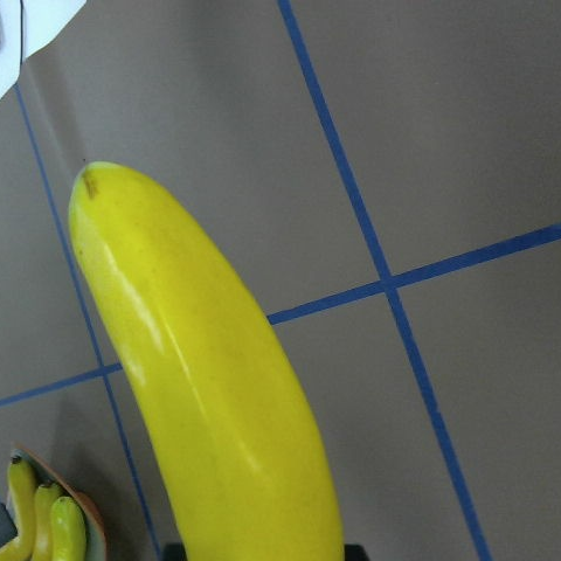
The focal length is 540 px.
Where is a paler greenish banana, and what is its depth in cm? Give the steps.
Position in the image: (67, 517)
Opposite edges: (52, 528), (84, 528)
Span in the image = 84 - 52 = 32 px
Actual span ~ 4.1 cm
Distance = focal length * actual span / span in the image = 540 * 4.1 / 32 = 69.2 cm
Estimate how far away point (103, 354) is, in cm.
68.6
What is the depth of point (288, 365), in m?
0.151
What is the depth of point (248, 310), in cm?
15.2
